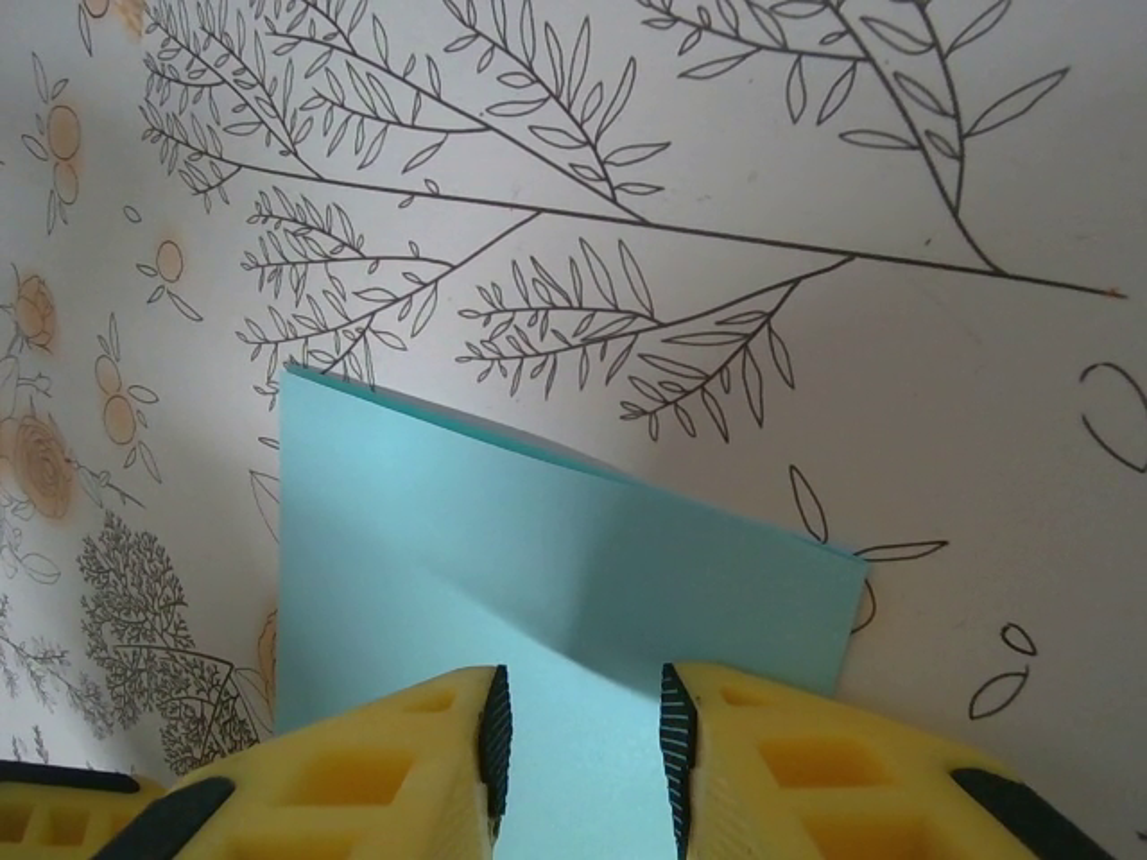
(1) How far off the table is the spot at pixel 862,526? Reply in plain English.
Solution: Relative to the table, the height of the spot at pixel 862,526 is 0.0 inches.
